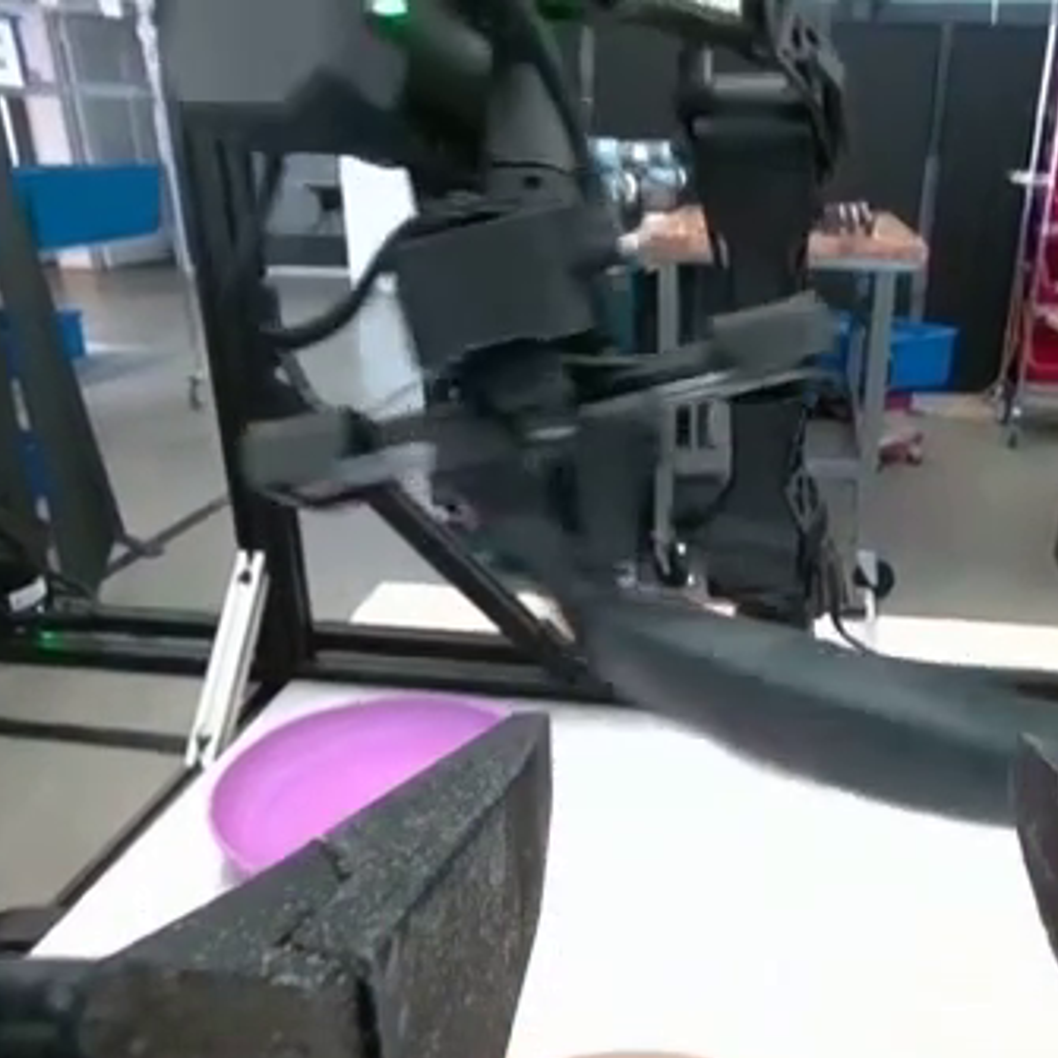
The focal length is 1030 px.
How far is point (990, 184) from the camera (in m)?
4.017
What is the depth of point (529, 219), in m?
0.264
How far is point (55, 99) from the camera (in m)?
3.896
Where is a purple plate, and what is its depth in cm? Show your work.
Location: (323, 769)
Edges: (215, 832), (437, 699)
Size in the image = sqrt((437 - 215)^2 + (832 - 699)^2) = 259 px
Physical size ≈ 16.4 cm
Distance = focal length * physical size / size in the image = 1030 * 16.4 / 259 = 65.2 cm
